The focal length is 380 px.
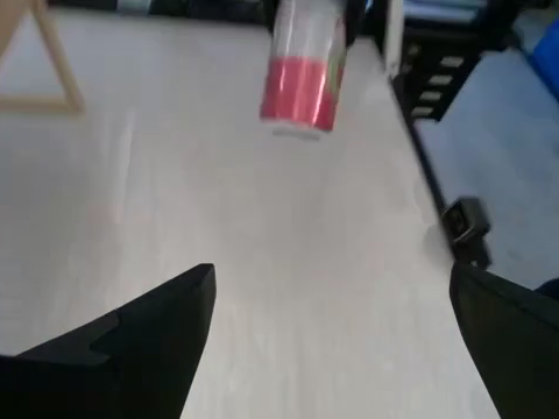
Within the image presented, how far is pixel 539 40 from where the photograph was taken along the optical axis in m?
2.522

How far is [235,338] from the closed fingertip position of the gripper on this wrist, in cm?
28.4

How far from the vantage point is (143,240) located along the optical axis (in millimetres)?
413

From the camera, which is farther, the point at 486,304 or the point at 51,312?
the point at 51,312

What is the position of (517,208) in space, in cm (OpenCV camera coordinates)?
(110.1, -0.3, 168.8)

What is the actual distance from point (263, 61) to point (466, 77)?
0.453 metres

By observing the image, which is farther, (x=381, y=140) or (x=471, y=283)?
(x=381, y=140)

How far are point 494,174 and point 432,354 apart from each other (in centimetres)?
170.6

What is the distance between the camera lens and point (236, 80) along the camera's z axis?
58.2 cm

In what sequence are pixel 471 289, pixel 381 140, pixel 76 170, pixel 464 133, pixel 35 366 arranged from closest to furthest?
pixel 35 366
pixel 471 289
pixel 76 170
pixel 381 140
pixel 464 133

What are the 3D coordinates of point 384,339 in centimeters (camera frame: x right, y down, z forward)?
(11.0, 13.5, 38.5)

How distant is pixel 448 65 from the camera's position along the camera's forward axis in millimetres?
758

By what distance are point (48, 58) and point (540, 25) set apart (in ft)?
11.533

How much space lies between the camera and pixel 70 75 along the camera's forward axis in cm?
46.7

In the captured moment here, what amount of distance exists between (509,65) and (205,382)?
2849mm

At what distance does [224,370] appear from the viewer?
34.9 cm

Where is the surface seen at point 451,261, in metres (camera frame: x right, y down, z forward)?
(0.210, 0.063, 0.450)

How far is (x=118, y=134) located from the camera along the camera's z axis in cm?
49.0

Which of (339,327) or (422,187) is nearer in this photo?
(339,327)

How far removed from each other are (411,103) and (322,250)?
0.551 metres

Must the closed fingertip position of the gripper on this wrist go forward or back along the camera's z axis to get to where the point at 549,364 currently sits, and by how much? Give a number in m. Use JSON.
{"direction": "back", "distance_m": 0.042}

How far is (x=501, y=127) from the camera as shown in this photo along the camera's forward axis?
2.024 meters

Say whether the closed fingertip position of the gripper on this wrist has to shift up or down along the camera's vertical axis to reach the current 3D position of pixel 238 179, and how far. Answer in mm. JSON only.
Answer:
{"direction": "up", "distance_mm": 57}

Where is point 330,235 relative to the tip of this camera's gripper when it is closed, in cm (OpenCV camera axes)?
(4.6, 1.1, 33.8)

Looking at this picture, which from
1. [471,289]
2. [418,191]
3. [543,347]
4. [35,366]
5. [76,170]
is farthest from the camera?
[418,191]

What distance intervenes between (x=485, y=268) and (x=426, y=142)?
156.5 centimetres

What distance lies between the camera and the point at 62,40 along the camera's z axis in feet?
1.893
